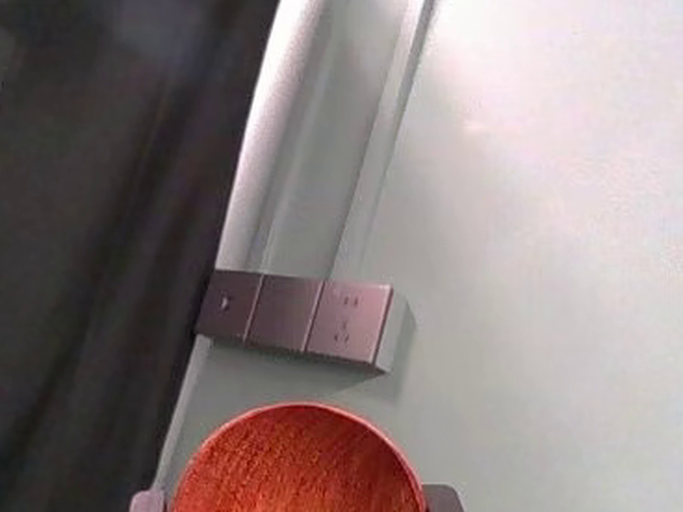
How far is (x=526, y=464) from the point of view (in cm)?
68.5

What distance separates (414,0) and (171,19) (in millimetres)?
309

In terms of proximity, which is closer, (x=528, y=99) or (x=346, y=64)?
(x=528, y=99)

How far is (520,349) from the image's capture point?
0.724 metres

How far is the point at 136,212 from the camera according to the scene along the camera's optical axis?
0.880m

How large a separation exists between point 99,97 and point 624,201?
0.583 meters

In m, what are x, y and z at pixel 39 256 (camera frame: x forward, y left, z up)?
(0.796, 0.343, -0.001)

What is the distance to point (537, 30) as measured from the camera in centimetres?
83.0

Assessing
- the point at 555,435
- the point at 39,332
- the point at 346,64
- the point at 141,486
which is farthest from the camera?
the point at 346,64

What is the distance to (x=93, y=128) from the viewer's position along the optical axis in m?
0.840

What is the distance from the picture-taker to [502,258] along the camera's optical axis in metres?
0.763

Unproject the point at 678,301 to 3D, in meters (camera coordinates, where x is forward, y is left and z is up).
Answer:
(0.669, -0.287, -0.039)

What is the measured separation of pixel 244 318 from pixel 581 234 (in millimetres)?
372

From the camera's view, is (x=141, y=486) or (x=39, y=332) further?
(x=141, y=486)

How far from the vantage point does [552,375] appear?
0.701 metres

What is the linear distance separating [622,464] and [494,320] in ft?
0.563

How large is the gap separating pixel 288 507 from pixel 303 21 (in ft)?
3.039

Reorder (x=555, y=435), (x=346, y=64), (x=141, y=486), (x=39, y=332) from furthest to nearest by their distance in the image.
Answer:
(x=346, y=64) > (x=141, y=486) > (x=39, y=332) > (x=555, y=435)

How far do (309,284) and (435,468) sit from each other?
233 millimetres

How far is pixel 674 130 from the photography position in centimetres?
72.0

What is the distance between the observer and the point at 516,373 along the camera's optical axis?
2.350 feet

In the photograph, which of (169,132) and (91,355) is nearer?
(91,355)

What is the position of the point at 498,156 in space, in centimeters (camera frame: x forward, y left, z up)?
(80.3, -16.4, 10.6)
